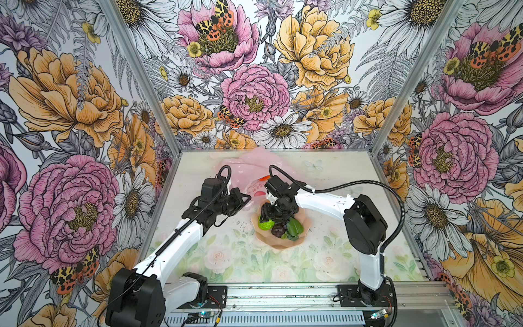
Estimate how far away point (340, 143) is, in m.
1.27
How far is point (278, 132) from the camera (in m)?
1.19
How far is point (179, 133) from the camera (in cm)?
118.9
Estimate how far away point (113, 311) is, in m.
0.41
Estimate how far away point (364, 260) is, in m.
0.59
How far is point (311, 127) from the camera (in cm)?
116.7
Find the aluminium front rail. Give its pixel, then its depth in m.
(283, 298), 0.762 m
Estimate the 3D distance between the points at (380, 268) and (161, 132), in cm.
114.4
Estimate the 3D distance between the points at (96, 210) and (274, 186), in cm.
60.1
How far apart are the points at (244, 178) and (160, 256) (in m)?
0.52
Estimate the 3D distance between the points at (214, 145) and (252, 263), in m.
0.73
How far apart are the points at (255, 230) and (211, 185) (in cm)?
34.0
